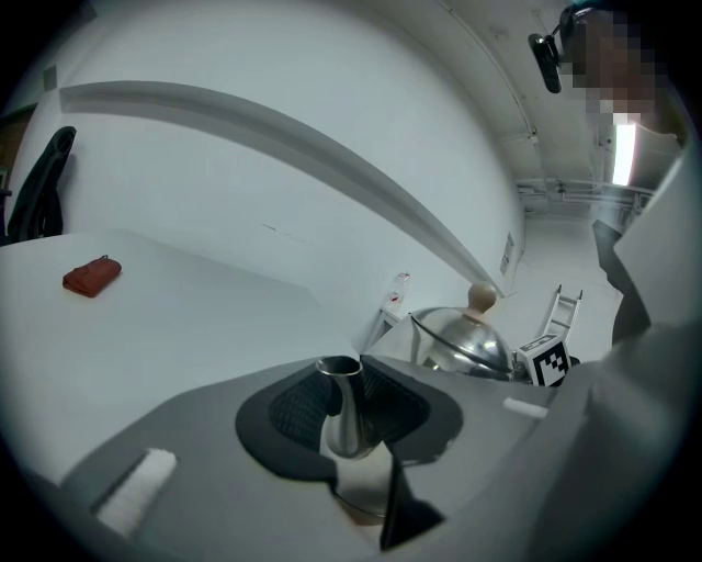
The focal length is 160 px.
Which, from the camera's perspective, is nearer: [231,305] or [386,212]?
[231,305]

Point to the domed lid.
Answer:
(460, 341)

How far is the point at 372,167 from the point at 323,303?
0.812 metres

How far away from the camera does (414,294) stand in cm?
131.6

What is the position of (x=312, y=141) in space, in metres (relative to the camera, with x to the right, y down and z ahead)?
(-0.188, -0.692, 0.672)

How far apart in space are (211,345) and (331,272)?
30.14 inches

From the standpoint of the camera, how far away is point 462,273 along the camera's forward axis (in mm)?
1579

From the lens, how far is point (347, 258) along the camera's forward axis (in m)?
0.983

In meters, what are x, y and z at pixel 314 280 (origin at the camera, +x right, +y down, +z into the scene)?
(-0.203, 0.004, 0.932)

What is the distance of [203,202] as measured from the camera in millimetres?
591

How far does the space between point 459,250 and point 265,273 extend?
5.152 feet

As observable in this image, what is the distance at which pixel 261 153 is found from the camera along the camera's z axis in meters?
0.639

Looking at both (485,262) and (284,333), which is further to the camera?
(485,262)

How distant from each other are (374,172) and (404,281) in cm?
73.7

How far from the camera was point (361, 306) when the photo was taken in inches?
44.08

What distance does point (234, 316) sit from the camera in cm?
35.1

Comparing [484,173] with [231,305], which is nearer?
[231,305]

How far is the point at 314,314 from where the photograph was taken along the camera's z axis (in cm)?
57.8
